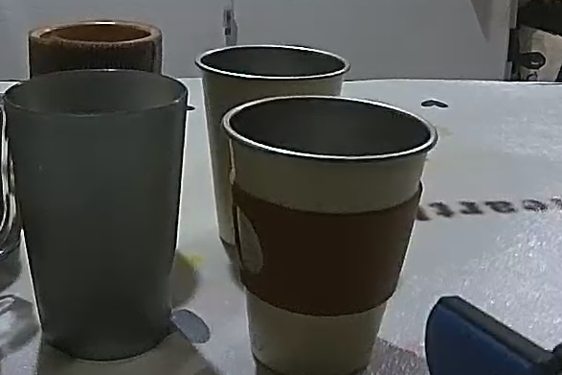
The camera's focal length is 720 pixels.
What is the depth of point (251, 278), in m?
0.281
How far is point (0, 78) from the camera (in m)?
1.377
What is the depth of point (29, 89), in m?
0.301
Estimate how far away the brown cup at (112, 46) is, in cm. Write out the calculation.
Actual size ≈ 6.9 cm
Edge pixels: (28, 50), (162, 45)
Apparent size = √((162 − 28)² + (50 − 45)²) = 134 px
Depth = focal length × actual size / apparent size = 720 × 6.9 / 134 = 37.1 cm
